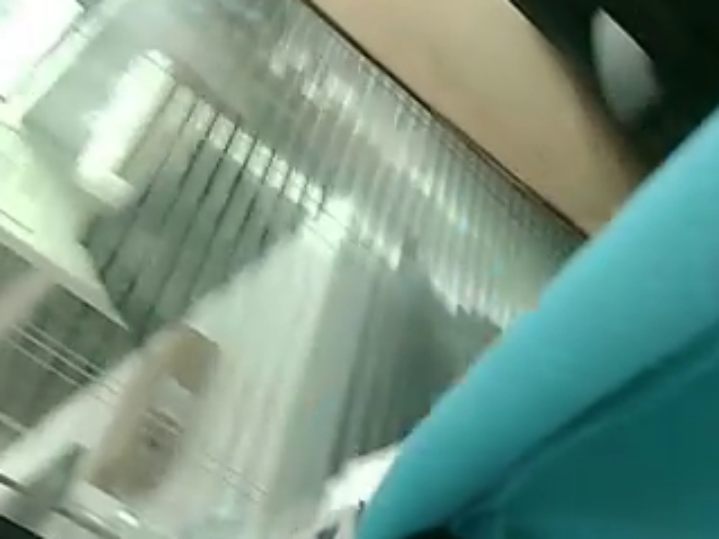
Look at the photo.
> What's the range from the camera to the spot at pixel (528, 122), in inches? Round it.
53
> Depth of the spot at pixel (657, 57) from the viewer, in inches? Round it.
35
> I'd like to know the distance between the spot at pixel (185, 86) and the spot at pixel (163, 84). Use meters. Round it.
0.03
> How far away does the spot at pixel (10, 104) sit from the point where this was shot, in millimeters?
890
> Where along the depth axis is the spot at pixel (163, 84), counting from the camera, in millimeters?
1027
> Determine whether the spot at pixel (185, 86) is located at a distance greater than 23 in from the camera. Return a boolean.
True
